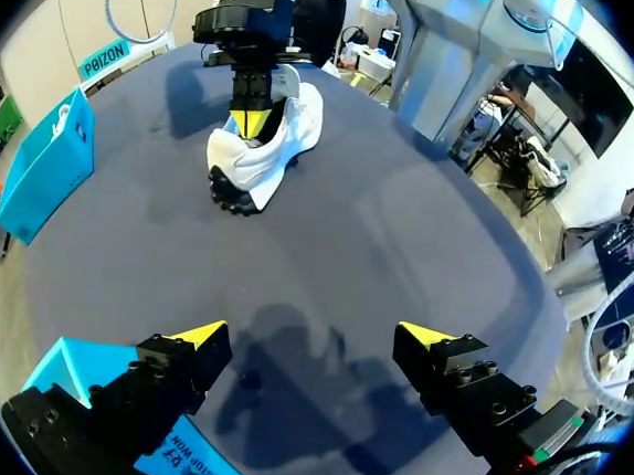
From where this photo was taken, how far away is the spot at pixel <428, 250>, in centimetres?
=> 32.3 centimetres
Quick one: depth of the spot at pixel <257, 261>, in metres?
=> 0.290 metres
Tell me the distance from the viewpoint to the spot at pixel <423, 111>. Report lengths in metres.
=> 0.661 metres
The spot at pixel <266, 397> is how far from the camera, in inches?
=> 8.7 inches
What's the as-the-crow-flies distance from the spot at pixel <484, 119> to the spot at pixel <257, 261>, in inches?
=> 65.6 inches
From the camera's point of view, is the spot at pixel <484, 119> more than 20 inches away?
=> yes
